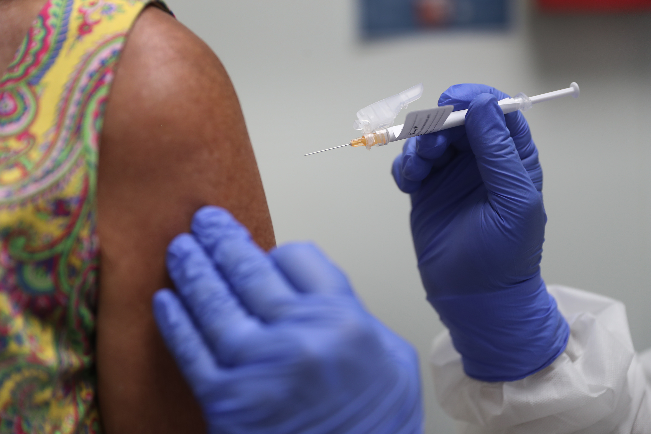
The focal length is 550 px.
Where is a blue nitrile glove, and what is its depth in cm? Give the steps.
Location: (484, 235)
Edges: (457, 84), (510, 378)
Apparent size = sqrt((510 - 457)^2 + (378 - 84)^2) = 299 px
Physical size ≈ 15.8 cm
Depth = focal length * physical size / apparent size = 550 * 15.8 / 299 = 29.1 cm
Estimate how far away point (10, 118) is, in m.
0.198
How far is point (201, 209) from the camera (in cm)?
21.0
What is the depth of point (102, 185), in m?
0.201
